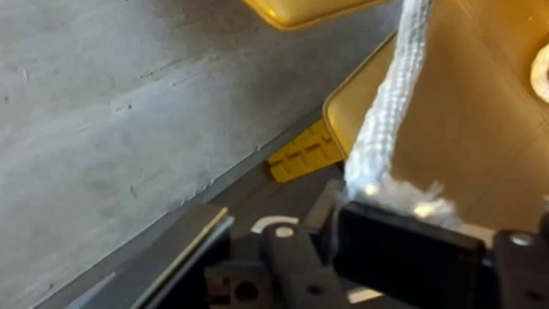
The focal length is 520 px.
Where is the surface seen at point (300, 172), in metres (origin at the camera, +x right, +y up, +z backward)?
(0.076, -0.052, -1.541)

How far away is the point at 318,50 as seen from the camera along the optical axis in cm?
86.9

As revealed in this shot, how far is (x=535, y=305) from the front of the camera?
93 millimetres

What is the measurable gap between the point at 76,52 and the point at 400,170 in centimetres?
38.2

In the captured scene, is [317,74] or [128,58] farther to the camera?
[317,74]

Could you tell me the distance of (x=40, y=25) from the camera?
0.567 m

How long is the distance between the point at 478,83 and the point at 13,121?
1.699 ft

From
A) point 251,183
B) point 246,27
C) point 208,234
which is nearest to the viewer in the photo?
point 208,234

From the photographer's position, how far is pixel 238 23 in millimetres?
771

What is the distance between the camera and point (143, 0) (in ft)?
2.203

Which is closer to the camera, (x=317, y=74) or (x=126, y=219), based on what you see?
(x=126, y=219)

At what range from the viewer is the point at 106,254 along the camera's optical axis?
532mm

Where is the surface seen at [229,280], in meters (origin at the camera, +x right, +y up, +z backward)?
(-0.011, -0.031, -0.125)

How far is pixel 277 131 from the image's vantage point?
755 millimetres

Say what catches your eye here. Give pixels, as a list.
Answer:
- rope (405, 57)

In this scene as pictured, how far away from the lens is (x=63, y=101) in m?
0.557

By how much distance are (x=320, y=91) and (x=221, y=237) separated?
72.5cm

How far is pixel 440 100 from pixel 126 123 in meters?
0.357
